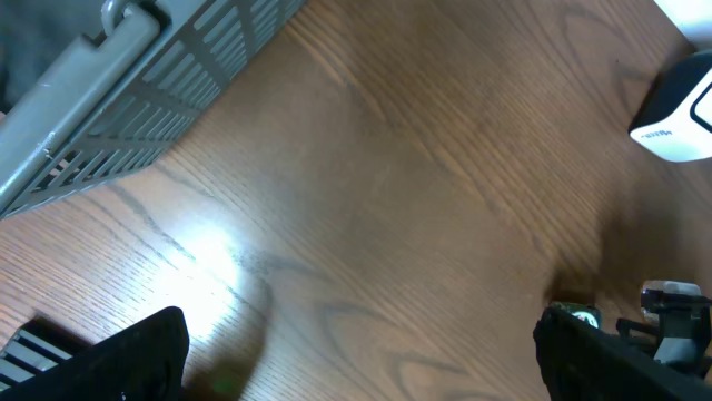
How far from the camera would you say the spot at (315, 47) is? Around 39.1 cm
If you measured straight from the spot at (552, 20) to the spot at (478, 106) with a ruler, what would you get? Around 14.5 cm
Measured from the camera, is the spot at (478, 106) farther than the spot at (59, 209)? Yes
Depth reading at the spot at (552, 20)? Around 44.3 cm
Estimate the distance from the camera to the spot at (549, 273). Around 47.6 cm
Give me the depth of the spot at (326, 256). Around 41.5 cm
